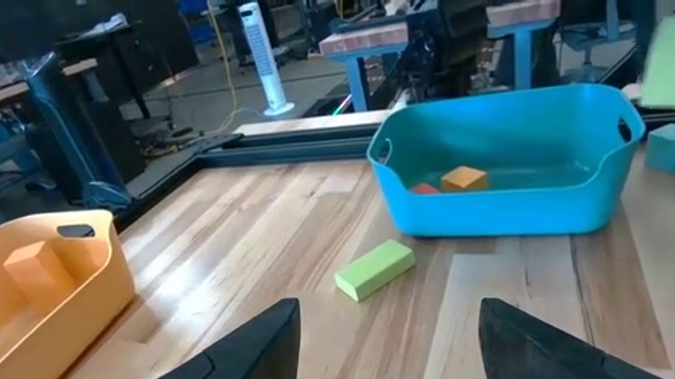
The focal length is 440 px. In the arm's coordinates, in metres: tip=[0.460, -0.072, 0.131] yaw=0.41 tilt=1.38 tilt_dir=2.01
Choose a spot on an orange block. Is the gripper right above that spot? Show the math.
Orange block: at (462, 177)
Going straight down, the gripper lands: below the image
Gap right in the image ≈ 0.071 m
Gap up in the image ≈ 0.292 m
Image right, in the arm's axes = (cos(yaw), sin(yaw)) = (cos(0.41), sin(0.41)) = (0.917, 0.399)
Image up, in the arm's axes = (-sin(yaw), cos(yaw)) = (-0.399, 0.917)
Move = gap right × image right + gap up × image up = 0.071 × (0.917, 0.399) + 0.292 × (-0.399, 0.917) = (-0.051, 0.296) m
Goal = tip + move = (0.460, -0.072) + (-0.051, 0.296) = (0.409, 0.224) m
Length of the move = √((-0.051)² + 0.296²) = 0.300 m
Lined up (within 0.02 m)? 0.300 ≥ 0.02, so no
